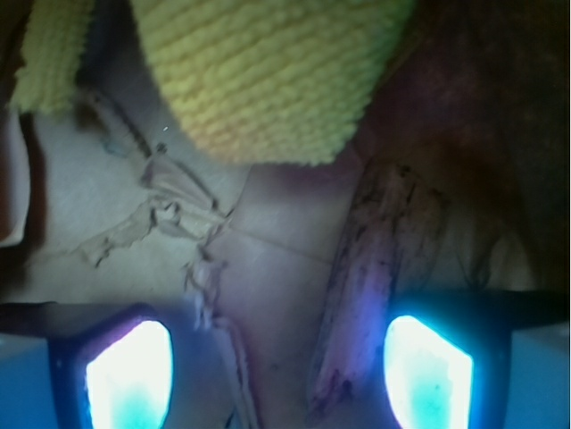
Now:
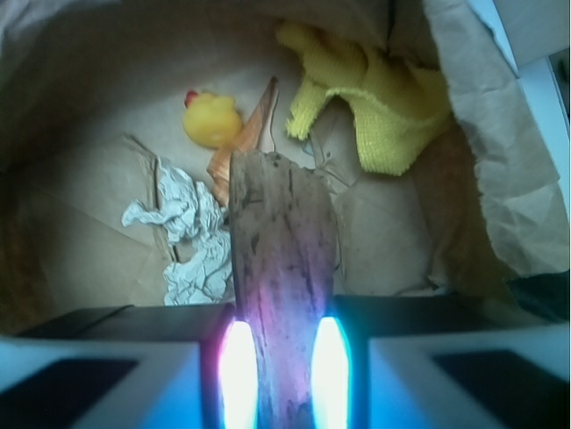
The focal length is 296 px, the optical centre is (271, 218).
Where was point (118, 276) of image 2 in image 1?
out of view
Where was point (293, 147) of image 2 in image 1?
[79, 150]
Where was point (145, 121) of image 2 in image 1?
out of view
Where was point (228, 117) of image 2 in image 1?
out of view
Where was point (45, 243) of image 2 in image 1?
out of view
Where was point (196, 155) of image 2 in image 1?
out of view
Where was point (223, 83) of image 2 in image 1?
out of view
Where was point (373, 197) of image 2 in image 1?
[283, 227]
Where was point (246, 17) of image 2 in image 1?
out of view
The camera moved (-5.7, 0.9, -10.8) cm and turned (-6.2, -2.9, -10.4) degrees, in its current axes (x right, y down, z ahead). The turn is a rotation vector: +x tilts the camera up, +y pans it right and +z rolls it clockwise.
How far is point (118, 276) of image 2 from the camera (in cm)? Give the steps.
In image 1: out of view, so can't triangulate
Estimated depth ≈ 18.8 cm
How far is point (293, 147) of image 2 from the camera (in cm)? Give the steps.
In image 1: (79, 150)
Lens distortion: too large to triangulate
Estimated depth ≈ 18.5 cm
